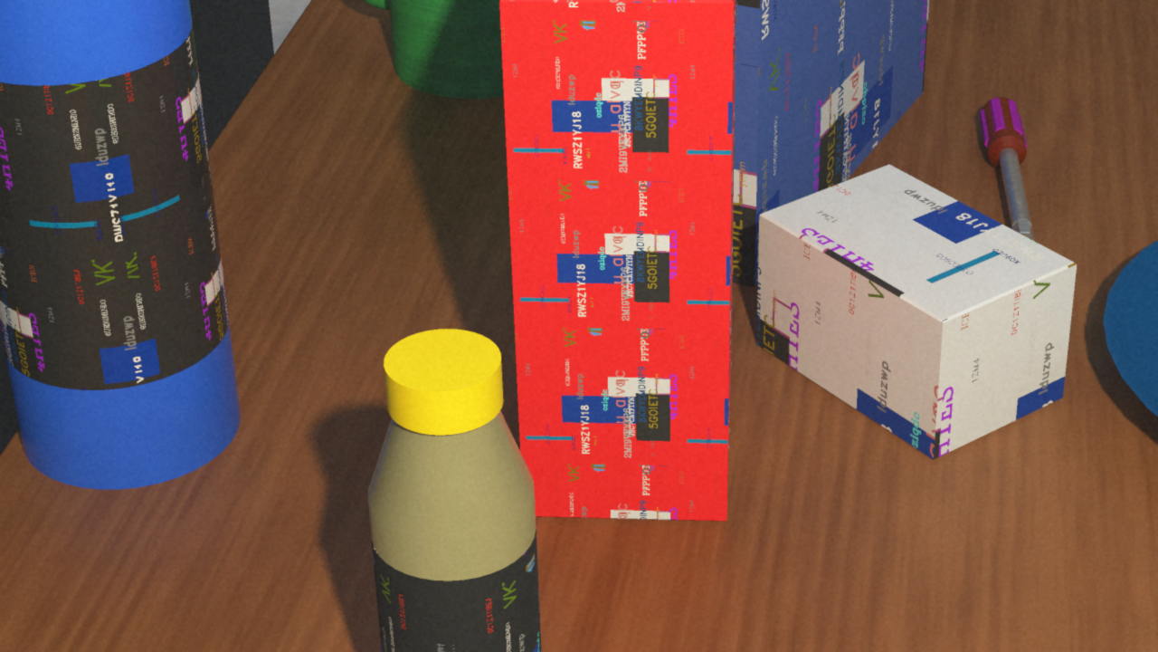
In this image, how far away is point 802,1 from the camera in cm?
83.6

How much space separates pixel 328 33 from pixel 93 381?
1.239 ft

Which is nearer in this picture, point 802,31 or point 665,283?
point 665,283

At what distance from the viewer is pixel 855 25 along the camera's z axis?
2.942 feet

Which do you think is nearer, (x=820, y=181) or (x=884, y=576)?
(x=884, y=576)

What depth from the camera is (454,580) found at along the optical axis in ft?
1.904

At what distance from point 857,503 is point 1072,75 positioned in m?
0.350

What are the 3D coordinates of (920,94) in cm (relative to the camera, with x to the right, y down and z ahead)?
(15.2, -10.3, 99.8)

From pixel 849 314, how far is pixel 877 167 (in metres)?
0.186

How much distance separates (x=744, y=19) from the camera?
2.638ft

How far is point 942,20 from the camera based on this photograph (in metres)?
1.069

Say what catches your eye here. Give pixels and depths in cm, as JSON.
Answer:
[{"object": "screwdriver", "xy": [1008, 156], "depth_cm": 92.1}]

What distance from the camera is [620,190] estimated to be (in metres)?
0.670

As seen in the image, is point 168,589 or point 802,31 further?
point 802,31

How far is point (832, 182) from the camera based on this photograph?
0.915 m

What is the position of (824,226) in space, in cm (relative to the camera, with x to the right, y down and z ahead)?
(8.6, -3.5, 78.5)

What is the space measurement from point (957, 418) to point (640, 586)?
13.1 cm

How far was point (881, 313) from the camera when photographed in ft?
2.477
